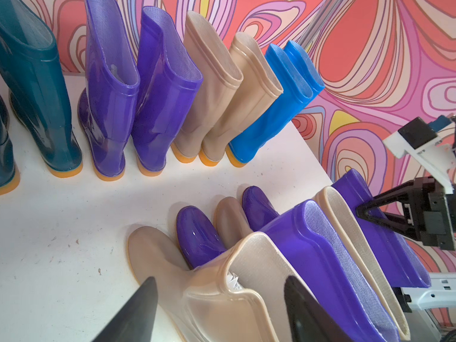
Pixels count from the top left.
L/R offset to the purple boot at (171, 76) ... Left 0.064 meters
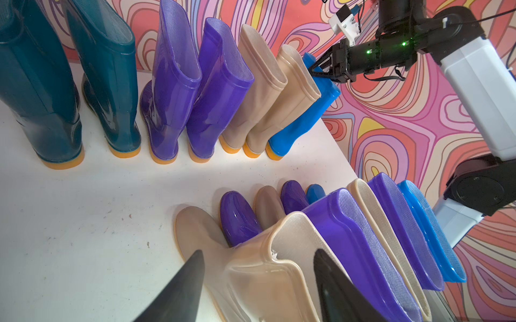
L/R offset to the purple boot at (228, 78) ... Left 0.046 meters
